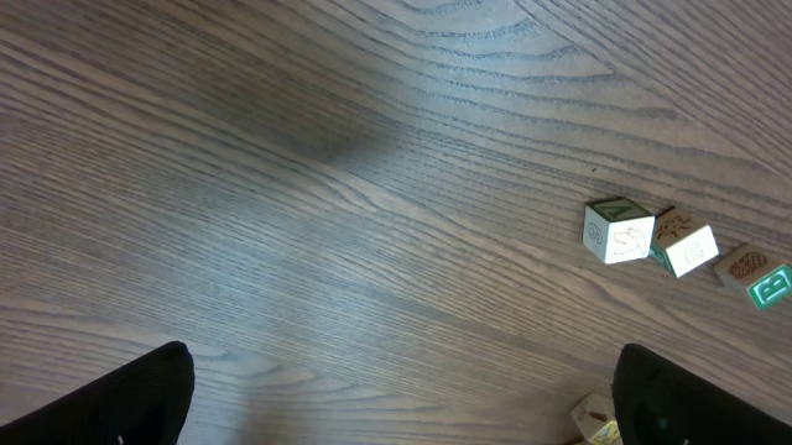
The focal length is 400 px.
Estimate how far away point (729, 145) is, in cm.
26.4
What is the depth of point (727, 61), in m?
0.24
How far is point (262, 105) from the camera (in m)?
0.22
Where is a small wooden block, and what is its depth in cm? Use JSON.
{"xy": [683, 249], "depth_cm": 26.0}
